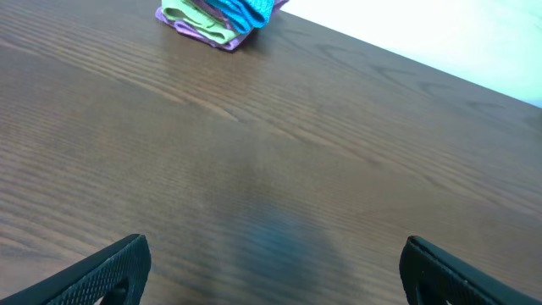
The lateral offset of the cloth seen at (183,13) from the gripper fingertips is one hundred twenty millimetres left.
From where the picture was taken, the cloth seen at (183,13) is about three hundred sixty-three millimetres away.
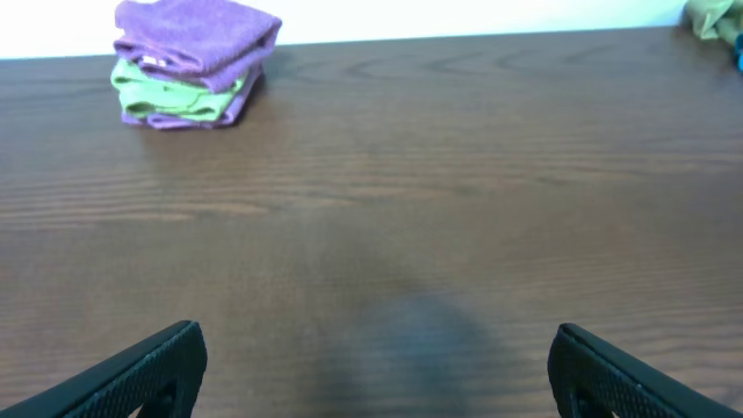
The lateral offset of the cloth seen at (194,41) from the gripper fingertips is one hundred eighty-one millimetres left.
From where the picture was taken, the cloth seen at (194,41) is about three hundred seventy-five millimetres away.
